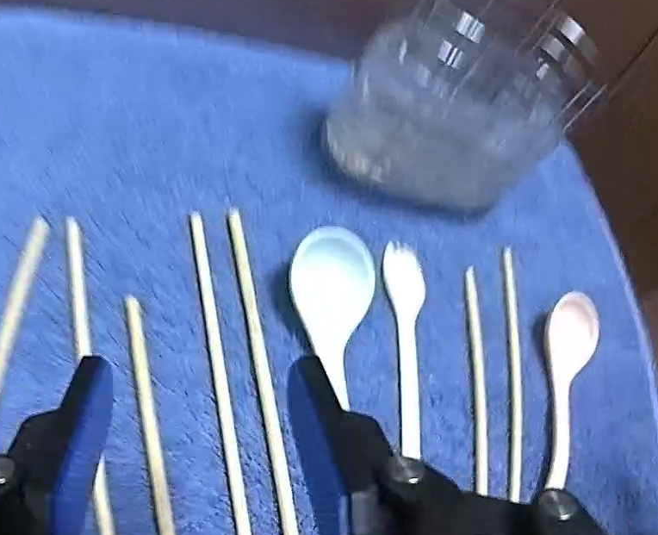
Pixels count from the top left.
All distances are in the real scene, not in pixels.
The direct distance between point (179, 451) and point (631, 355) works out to 36 centimetres.
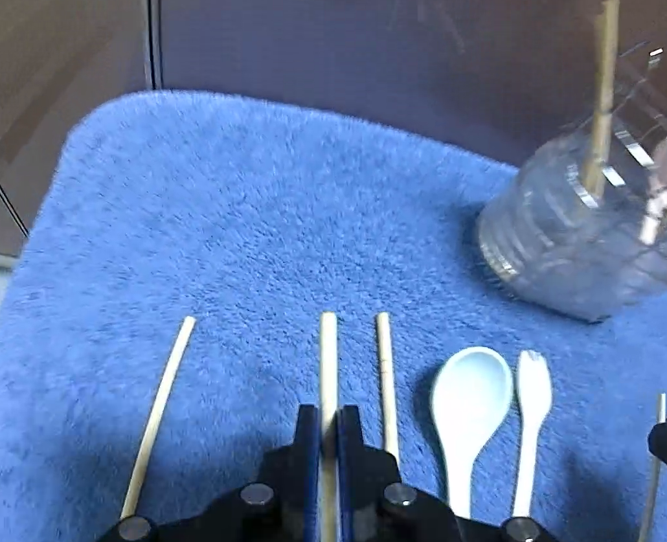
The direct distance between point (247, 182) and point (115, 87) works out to 16 centimetres.
